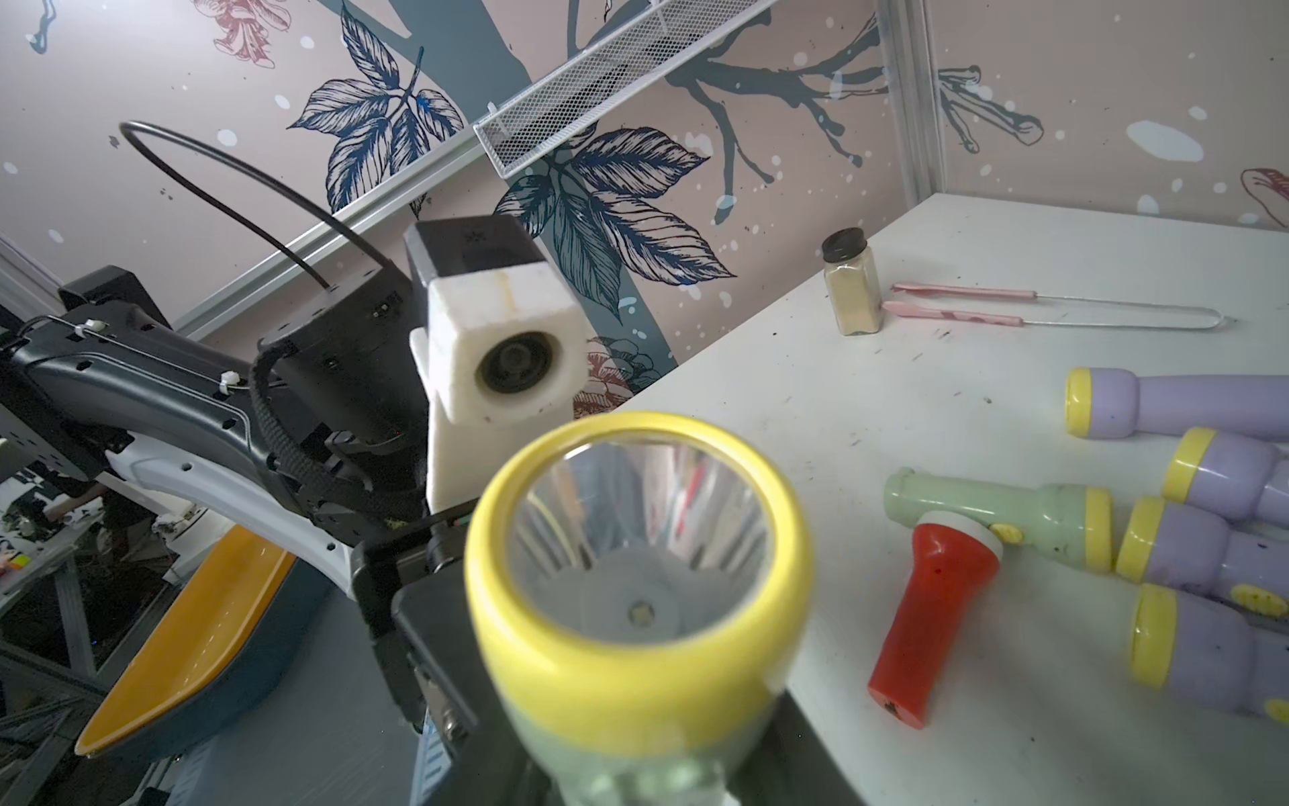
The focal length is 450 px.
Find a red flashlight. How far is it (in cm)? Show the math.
Pixel: (955, 547)
Endpoints: (882, 705), (970, 519)
Size in the image = √((970 - 882)² + (705 - 519)²) = 206 px
Real size ≈ 11.7 cm
Distance = focal length · real size / size in the image = 450 · 11.7 / 206 = 25.6 cm
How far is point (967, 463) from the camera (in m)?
0.36
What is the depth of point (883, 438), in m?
0.41
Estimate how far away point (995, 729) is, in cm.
24.7
